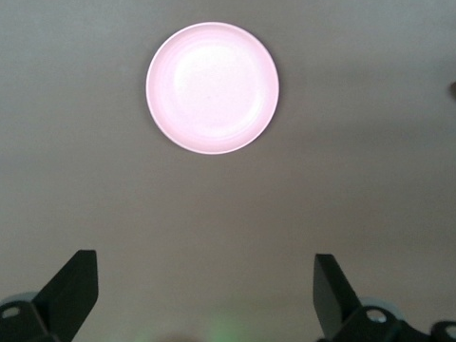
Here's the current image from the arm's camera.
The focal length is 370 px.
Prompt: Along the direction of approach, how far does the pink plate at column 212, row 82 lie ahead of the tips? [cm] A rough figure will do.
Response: In the gripper's forward direction, the gap from the tips to the pink plate at column 212, row 82 measures 41 centimeters.

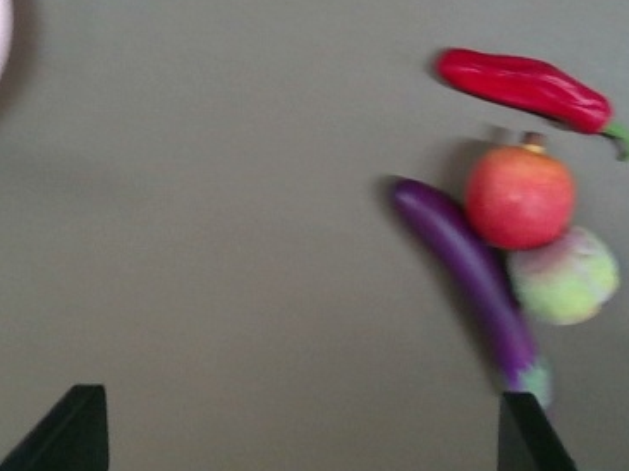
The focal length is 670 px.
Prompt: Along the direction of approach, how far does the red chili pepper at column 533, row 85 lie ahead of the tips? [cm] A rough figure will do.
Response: In the gripper's forward direction, the gap from the tips to the red chili pepper at column 533, row 85 measures 33 centimeters.

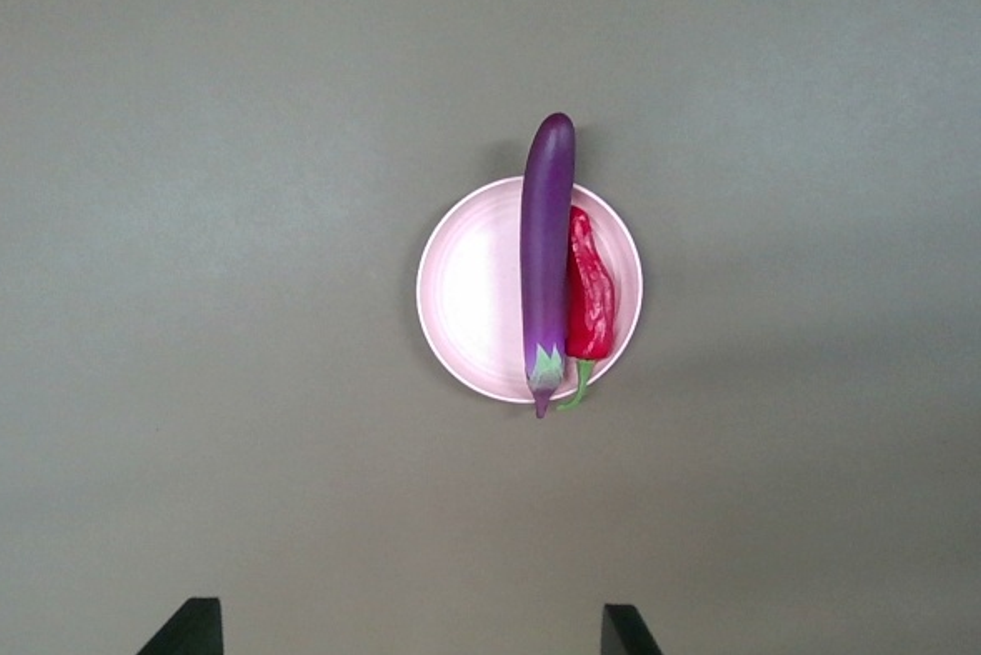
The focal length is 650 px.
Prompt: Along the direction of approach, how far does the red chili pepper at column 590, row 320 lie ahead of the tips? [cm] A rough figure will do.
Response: In the gripper's forward direction, the gap from the tips to the red chili pepper at column 590, row 320 measures 40 centimeters.

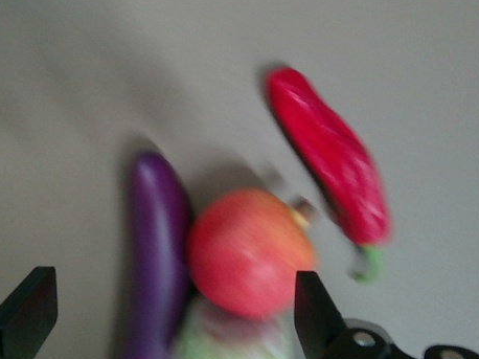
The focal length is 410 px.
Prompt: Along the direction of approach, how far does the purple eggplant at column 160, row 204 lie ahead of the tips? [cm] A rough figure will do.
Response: In the gripper's forward direction, the gap from the tips to the purple eggplant at column 160, row 204 measures 8 centimeters.

